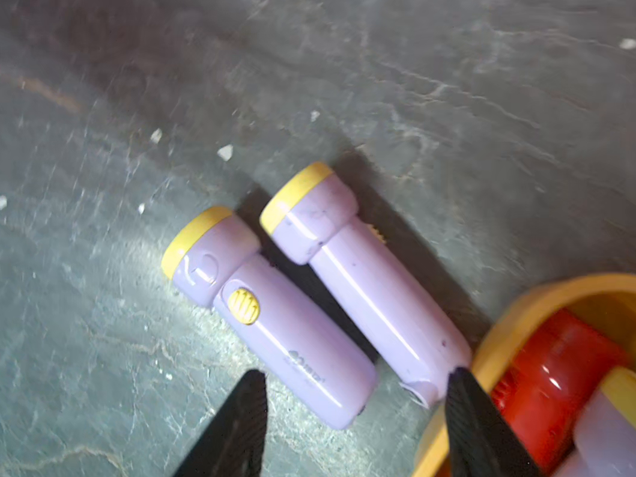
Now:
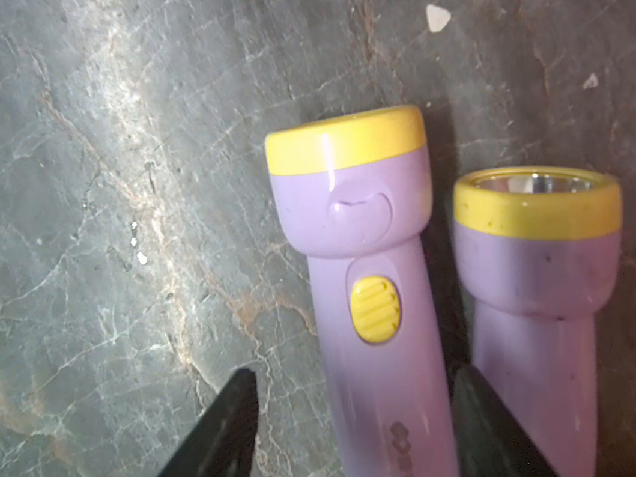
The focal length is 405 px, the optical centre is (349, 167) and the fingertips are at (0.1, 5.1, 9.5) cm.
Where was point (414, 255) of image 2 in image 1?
[256, 267]
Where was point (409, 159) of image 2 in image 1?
[213, 230]
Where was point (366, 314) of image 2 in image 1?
[239, 311]
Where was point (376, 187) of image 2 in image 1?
[201, 253]
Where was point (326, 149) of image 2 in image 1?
[180, 253]
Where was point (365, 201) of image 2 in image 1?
[202, 263]
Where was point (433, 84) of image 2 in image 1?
[245, 181]
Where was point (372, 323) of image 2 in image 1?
[244, 313]
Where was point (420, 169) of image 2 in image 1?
[229, 229]
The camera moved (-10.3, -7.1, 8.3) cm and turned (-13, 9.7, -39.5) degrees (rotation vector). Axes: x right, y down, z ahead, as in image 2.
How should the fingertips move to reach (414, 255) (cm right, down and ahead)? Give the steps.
Match in image 1: (256, 267)
Lens distortion: small
Corrected for the turn = (256, 267) rotated by (13, -9.7, 39.5) degrees = (172, 74)
Disparity in x = 172 - 414 = -242 px
Pixels from centre = 172 - 349 = -177 px
Depth = (focal length · move right - pixels from centre · move ahead) / disparity = (405 · (-10.3) - (-177) · 8.3) / (-242) = (-4171.5 - (-1469.1)) / (-242) = -2702.4 / (-242) = 11.2 cm
Right of the camera ≈ 1.8 cm
Down from the camera ≈ 2.2 cm
From the fingertips = (right, down, depth) - fingertips = (1.8, 2.2, 11.2) - (0.1, 5.1, 9.5) = (1.7, -2.9, 1.7) cm
If I closed now, would that point be between the fingertips? no
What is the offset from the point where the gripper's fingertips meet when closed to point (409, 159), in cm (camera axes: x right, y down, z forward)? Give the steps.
Match in image 1: (213, 230)
Lens distortion: small
Corrected for the turn = (213, 230) rotated by (13, -9.7, 39.5) degrees = (155, 11)
Disparity in x = 155 - 409 = -254 px
Pixels from centre = 155 - 349 = -194 px
Depth = (focal length · move right - pixels from centre · move ahead) / disparity = (405 · (-10.3) - (-194) · 8.3) / (-254) = (-4171.5 - (-1610.2)) / (-254) = -2561.3 / (-254) = 10.1 cm
Right of the camera = (x - centre x) · depth / focal length = (409 - 349) · 10.1 / 405 = 1.5 cm
Down from the camera = (y - centre y) · depth / focal length = (159 - 167) · 10.1 / 405 = -0.2 cm
From the fingertips = (right, down, depth) - fingertips = (1.5, -0.2, 10.1) - (0.1, 5.1, 9.5) = (1.4, -5.3, 0.6) cm
If I closed now, would that point be between the fingertips? no
